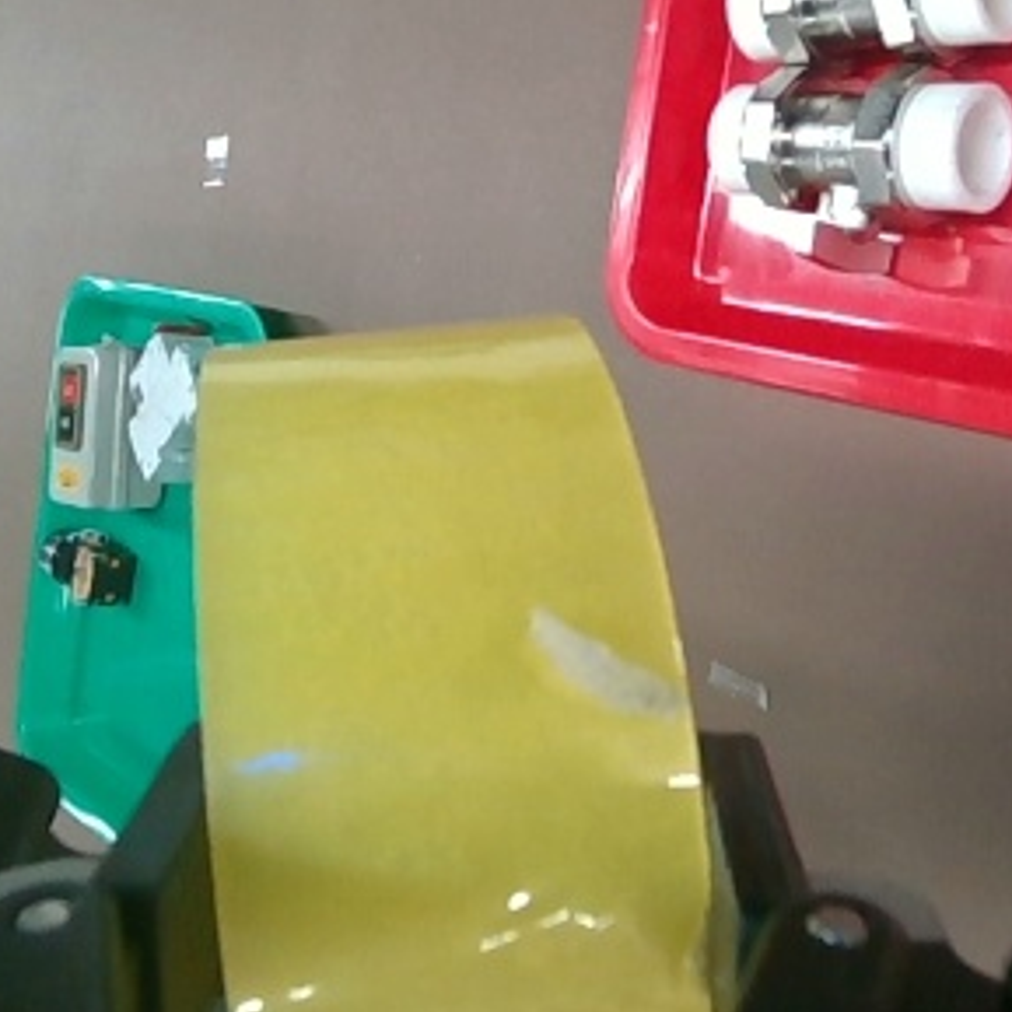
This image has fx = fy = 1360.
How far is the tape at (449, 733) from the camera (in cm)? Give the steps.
True size ≈ 4.7 cm
Edge pixels: (209, 759), (691, 723)
Apparent size = √((691 − 209)² + (759 − 723)²) = 483 px
Distance = focal length × true size ÷ apparent size = 1360 × 4.7 ÷ 483 = 13.2 cm
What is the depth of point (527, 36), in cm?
63.1
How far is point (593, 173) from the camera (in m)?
0.59
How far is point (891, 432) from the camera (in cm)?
47.5
